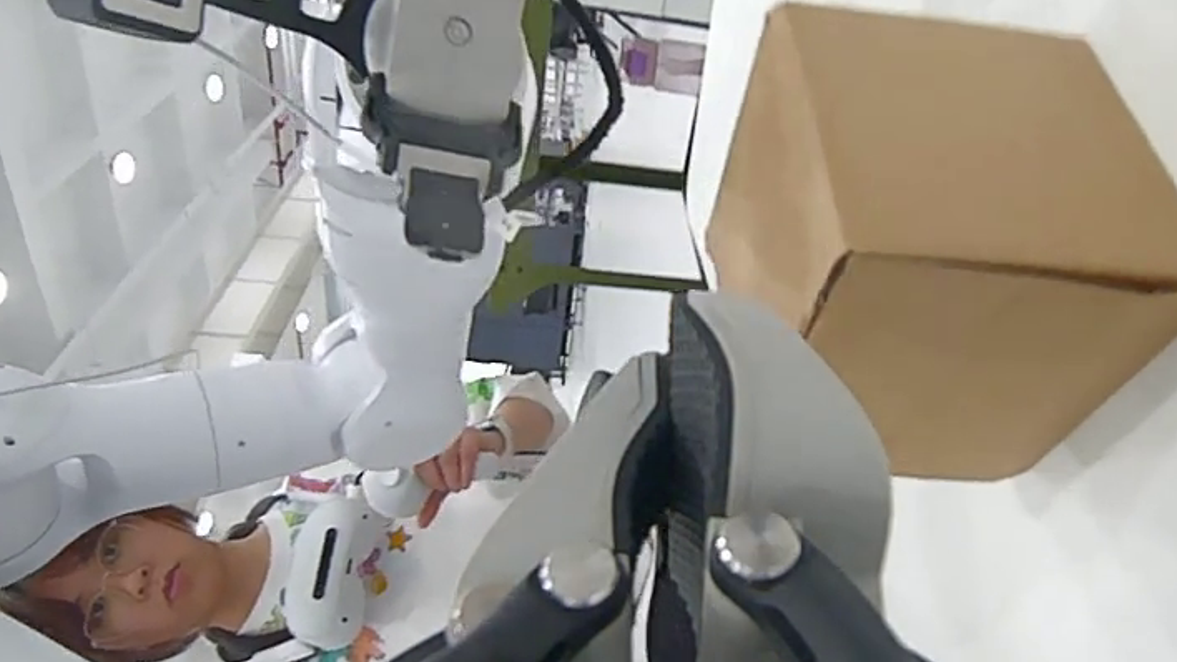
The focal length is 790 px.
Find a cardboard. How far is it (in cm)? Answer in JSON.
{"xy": [961, 215], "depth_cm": 14.7}
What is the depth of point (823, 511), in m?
0.091
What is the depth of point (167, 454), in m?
0.512
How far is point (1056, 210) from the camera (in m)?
0.152
